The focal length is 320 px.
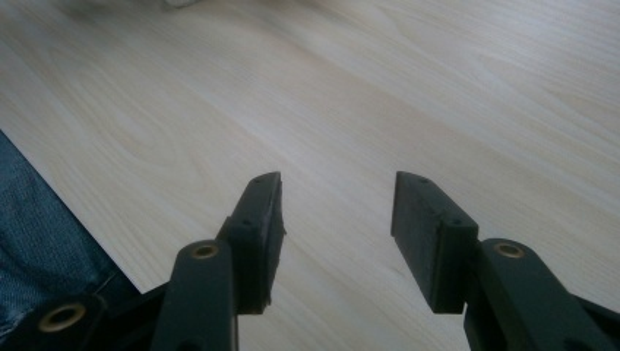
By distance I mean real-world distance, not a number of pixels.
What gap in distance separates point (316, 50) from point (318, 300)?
0.17 m

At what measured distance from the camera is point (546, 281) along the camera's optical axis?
0.191 feet

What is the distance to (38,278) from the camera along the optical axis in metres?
0.25

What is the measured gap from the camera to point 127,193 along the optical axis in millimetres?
198

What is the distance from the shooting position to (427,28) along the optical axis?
0.23m

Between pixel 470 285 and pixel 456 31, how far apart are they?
0.701ft

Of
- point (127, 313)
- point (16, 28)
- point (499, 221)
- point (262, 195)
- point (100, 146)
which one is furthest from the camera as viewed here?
point (16, 28)

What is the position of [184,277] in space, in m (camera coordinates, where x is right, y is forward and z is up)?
(-0.024, 0.060, -0.019)

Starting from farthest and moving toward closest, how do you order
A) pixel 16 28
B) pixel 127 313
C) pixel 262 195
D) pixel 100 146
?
1. pixel 16 28
2. pixel 100 146
3. pixel 262 195
4. pixel 127 313

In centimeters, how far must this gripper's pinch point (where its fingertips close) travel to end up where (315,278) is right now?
7.2

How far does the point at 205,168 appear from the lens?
200 mm

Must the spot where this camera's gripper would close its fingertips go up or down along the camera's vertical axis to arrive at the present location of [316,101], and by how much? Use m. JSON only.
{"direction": "up", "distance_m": 0.055}

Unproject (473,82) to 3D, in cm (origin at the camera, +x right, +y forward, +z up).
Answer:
(10.7, 20.8, 6.1)

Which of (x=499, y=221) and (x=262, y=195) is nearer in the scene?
(x=262, y=195)

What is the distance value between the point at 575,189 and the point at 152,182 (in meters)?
0.25

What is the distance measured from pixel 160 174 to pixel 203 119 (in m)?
0.05

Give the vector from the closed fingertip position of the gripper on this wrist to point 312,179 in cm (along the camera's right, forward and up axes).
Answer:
(-0.7, 7.5, 0.4)

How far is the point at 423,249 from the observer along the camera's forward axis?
7.9 centimetres

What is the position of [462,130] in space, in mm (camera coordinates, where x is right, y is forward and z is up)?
(94, 194, 27)

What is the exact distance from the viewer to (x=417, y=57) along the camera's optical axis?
21.9cm

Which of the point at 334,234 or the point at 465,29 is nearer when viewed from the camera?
the point at 334,234

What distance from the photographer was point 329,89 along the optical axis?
21.3 cm

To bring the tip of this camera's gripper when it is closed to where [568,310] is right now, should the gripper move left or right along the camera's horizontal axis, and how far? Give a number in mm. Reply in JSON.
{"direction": "right", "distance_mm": 34}

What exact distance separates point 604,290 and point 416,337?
94mm

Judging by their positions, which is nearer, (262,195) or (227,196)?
(262,195)

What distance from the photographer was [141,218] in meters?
0.19

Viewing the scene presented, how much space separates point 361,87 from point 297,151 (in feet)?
0.21
